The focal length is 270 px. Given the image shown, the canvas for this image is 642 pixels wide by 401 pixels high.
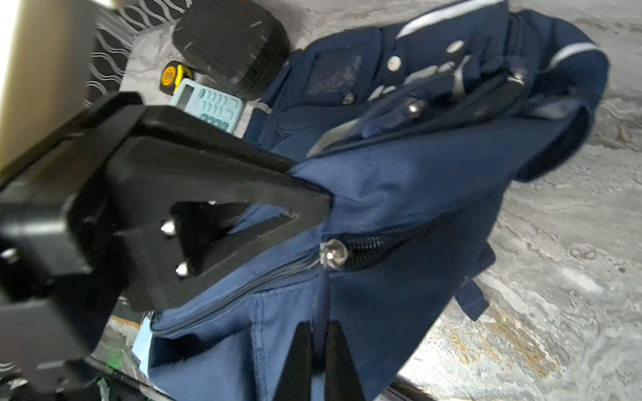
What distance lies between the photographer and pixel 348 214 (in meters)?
0.133

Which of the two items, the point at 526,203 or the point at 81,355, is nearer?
the point at 81,355

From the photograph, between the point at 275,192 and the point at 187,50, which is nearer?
the point at 275,192

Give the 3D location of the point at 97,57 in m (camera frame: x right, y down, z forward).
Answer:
(-0.604, -0.362, 0.721)

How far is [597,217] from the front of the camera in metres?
0.283

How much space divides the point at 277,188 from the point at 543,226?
32.0 cm

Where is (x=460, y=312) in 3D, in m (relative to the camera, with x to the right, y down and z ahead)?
(0.156, 0.117, 0.315)

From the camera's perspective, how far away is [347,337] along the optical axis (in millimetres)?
127

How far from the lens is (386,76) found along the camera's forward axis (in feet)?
1.207

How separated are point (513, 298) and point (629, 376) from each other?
0.321 ft

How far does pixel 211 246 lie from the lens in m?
0.130

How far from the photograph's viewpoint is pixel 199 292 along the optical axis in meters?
0.127

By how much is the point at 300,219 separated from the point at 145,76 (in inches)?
29.91

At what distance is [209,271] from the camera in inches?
4.86

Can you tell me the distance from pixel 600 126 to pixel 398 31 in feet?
0.878

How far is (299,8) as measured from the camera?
0.519m

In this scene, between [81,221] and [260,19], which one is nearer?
[81,221]

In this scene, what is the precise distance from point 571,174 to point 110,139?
403 mm

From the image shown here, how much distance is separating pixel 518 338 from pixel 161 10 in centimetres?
94.0

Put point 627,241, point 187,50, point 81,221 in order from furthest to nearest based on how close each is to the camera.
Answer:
point 187,50
point 627,241
point 81,221

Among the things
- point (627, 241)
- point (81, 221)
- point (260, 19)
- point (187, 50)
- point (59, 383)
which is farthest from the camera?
point (187, 50)

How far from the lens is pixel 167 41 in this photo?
0.669m

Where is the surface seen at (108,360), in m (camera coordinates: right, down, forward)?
(-0.384, 0.270, 0.513)
